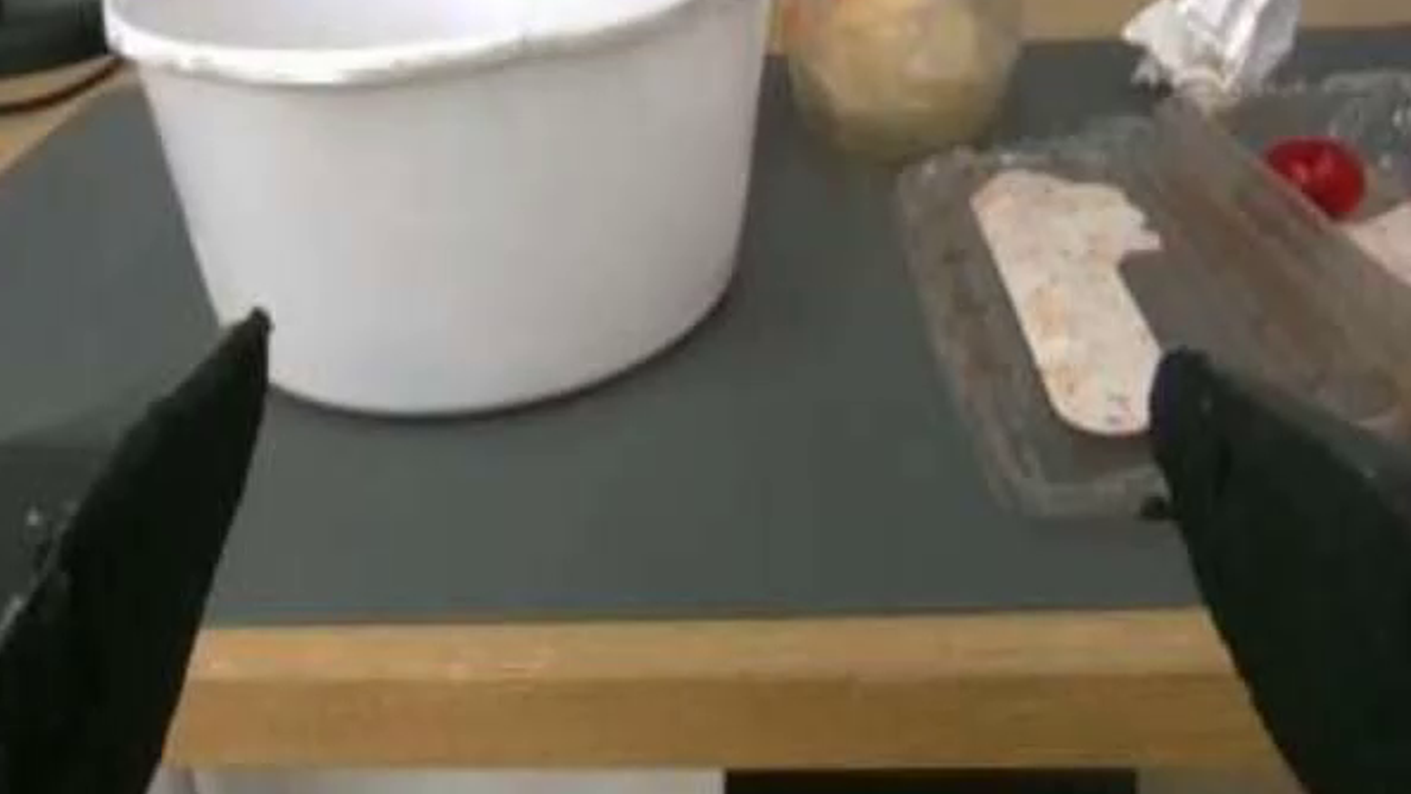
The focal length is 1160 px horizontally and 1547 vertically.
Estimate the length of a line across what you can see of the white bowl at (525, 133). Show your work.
Real span ≈ 17.3 cm
Edges: (176, 192), (757, 95)
Span in the image = √((757 − 176)² + (192 − 95)²) = 589 px
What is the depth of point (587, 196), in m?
0.32
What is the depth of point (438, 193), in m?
0.30
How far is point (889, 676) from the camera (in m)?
0.26
